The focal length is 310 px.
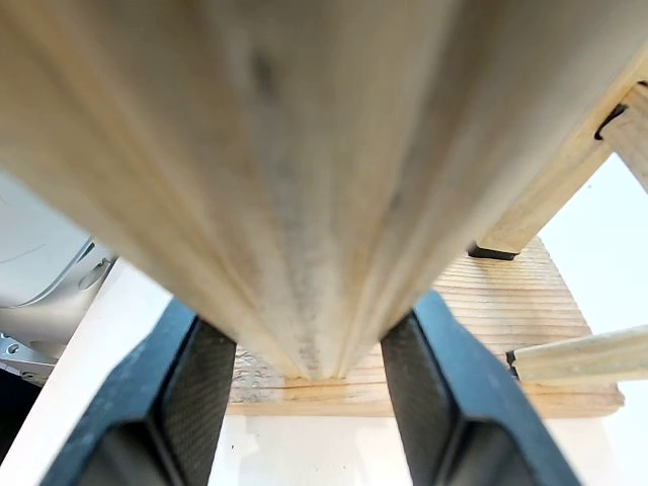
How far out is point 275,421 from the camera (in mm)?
162

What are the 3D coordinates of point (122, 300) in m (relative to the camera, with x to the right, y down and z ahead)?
(-0.133, 0.027, 0.209)

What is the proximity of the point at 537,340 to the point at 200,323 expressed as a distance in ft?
0.632

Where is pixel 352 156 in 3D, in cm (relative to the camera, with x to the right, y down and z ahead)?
(0.4, -1.2, 3.6)

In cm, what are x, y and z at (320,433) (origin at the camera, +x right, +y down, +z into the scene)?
(0.1, 9.1, 16.1)

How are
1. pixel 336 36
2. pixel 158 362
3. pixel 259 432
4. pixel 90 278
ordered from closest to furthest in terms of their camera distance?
pixel 336 36, pixel 158 362, pixel 259 432, pixel 90 278

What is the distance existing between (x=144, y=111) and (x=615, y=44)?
0.050 m

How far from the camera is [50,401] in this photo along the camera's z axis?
0.545 feet

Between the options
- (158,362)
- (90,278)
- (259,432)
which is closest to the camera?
(158,362)

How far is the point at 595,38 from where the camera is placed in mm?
30

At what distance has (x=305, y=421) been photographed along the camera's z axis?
0.162 meters

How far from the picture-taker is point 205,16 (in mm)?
27

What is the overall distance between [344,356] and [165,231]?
6.1cm

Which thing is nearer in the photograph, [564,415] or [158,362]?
[158,362]

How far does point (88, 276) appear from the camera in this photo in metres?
0.220

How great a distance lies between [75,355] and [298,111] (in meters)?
0.221

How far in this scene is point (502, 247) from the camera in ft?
0.702

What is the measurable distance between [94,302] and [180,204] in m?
0.216

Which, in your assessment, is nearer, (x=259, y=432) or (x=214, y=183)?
(x=214, y=183)

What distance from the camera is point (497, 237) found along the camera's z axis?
20.9cm

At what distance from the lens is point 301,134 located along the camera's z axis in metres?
0.034

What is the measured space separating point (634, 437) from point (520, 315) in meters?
0.085

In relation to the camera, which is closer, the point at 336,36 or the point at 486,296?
the point at 336,36
